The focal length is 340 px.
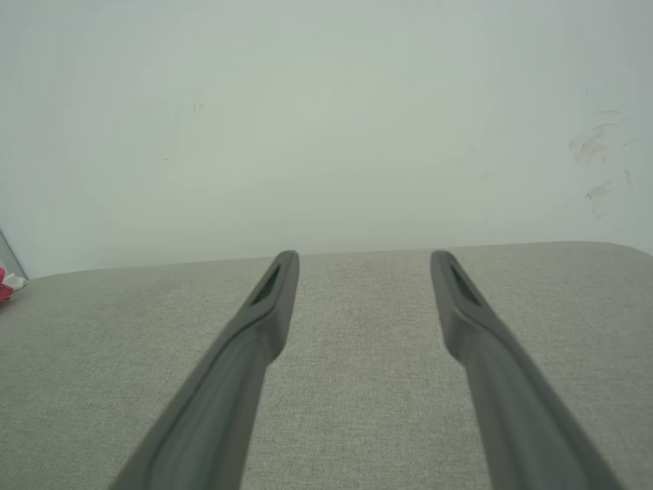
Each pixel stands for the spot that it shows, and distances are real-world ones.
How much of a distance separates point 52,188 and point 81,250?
163mm

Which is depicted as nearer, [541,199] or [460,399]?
[460,399]

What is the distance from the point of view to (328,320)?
35.8 cm

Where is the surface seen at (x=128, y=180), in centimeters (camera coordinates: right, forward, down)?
(-43.6, 77.3, -14.5)

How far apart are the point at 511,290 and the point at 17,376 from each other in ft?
1.77

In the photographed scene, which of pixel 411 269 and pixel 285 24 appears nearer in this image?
pixel 411 269

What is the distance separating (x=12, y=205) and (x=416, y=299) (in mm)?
1028

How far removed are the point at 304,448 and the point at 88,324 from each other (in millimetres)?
343

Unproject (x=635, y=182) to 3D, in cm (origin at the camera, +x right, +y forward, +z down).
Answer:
(58.0, 55.2, -11.9)

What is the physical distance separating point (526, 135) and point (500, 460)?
654mm

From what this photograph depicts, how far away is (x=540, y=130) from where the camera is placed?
55.8 cm

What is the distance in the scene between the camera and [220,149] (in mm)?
702

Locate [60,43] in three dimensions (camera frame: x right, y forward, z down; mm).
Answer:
(-530, 682, -403)

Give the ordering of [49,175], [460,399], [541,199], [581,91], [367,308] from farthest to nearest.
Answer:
[49,175] > [541,199] > [581,91] > [367,308] > [460,399]

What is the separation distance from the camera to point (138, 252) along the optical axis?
2.784 feet

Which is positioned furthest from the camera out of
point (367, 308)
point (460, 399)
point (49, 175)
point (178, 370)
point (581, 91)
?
point (49, 175)

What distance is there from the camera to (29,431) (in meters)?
0.29

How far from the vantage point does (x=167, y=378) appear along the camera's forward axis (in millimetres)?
321

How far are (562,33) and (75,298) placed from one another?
2.863 ft

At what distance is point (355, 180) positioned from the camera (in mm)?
667

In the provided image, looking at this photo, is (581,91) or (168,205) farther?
(168,205)

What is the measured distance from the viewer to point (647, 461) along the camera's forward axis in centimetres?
18.3

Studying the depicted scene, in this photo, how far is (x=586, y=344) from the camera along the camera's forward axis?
275 millimetres
